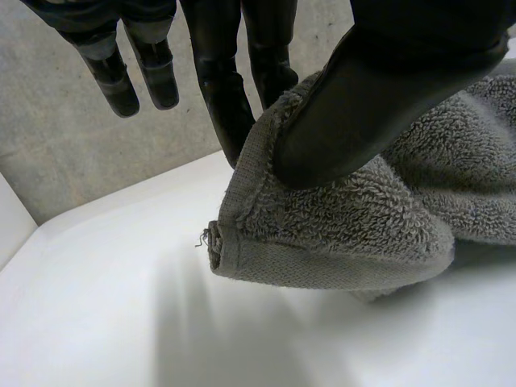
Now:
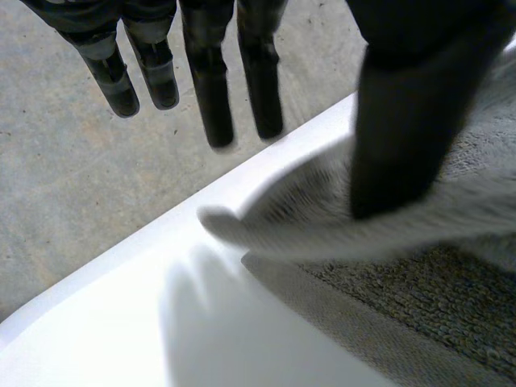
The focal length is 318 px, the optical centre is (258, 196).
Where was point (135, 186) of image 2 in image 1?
[150, 146]
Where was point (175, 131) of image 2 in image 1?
[187, 110]
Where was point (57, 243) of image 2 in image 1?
[88, 176]
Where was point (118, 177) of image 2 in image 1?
[138, 137]
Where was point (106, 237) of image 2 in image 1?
[123, 179]
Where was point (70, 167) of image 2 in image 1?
[105, 123]
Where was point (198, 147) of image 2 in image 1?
[203, 126]
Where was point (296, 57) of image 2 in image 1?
[298, 66]
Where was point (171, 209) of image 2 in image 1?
[174, 168]
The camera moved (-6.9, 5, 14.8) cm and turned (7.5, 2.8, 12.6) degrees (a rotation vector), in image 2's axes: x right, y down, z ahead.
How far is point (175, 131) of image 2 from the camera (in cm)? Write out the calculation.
Match in image 1: (187, 110)
Lens distortion: small
Without the rotation = (187, 110) rotated by (-7.5, -2.8, -12.6) degrees = (160, 171)
Parallax in y = 171 - 131 = 40 px
Pixels from centre = 171 - 196 = -25 px
Depth = (focal length * move down - pixels from centre * move ahead) / parallax = (318 * 5 - (-25) * 14.8) / 40 = (1590 - (-370)) / 40 = 1960 / 40 = 49.0 cm
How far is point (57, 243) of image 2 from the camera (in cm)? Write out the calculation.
Match in image 1: (88, 176)
Lens distortion: small
Without the rotation = (88, 176) rotated by (-7.5, -2.8, -12.6) degrees = (70, 258)
Parallax in y = 258 - 243 = 15 px
Pixels from centre = 258 - 196 = 62 px
Depth = (focal length * move down - pixels from centre * move ahead) / parallax = (318 * 5 - 62 * 14.8) / 15 = (1590 - 917.6) / 15 = 672.4 / 15 = 44.8 cm
